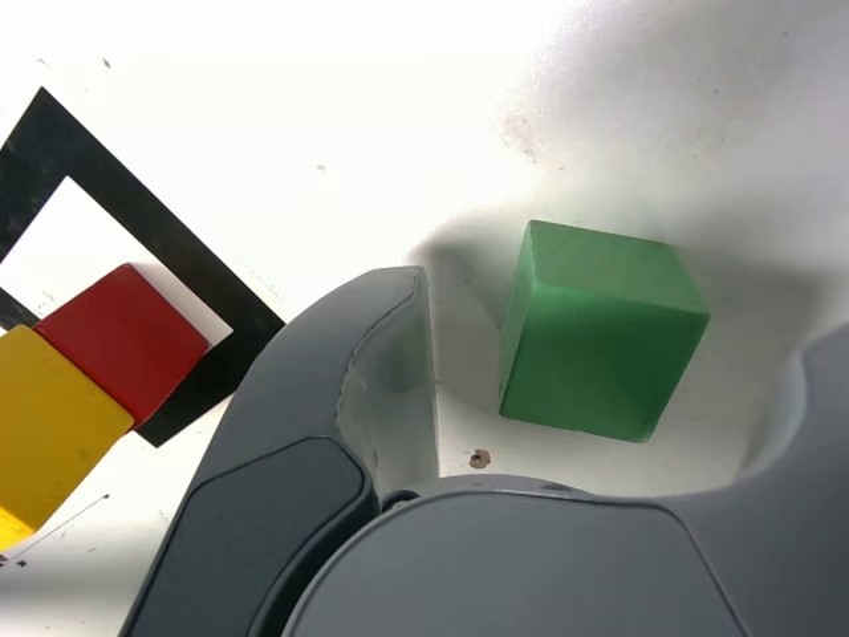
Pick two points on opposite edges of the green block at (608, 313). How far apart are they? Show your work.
True size ≈ 5.4 cm
Edge pixels: (585, 432), (623, 236)
Size in pixels = √((623 - 585)² + (432 - 236)²) = 200 px
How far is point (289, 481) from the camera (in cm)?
6.9
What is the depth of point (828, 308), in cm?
14.7
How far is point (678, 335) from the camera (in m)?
0.114
